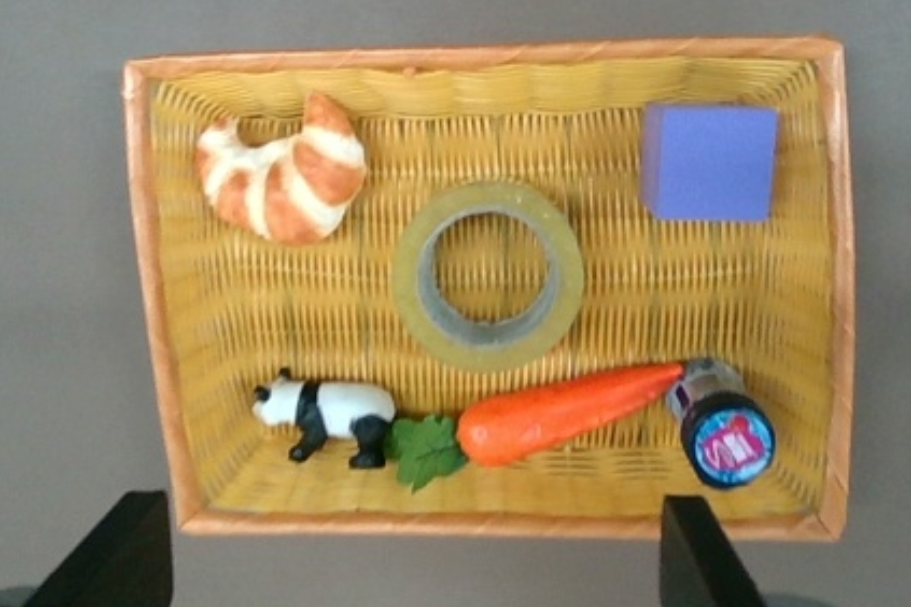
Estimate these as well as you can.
Query: As pictured, are the gripper fingers to the right or the left of the tape?
Result: Left.
Query: What horizontal direction in the frame should the basket at <543, 117> be shifted so that it lines up with the gripper?
Result: Left.
Query: For reaching the tape, does the basket at <543, 117> go up or down in the picture?
Result: Down.
